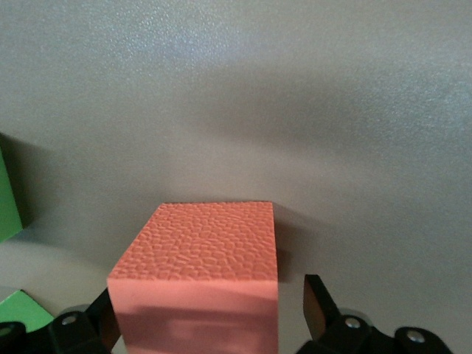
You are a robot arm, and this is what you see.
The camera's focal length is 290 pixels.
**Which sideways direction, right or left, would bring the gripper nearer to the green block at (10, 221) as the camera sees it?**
Left.

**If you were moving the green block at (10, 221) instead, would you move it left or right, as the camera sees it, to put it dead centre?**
Right.

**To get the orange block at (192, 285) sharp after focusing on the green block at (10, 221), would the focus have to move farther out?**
No.

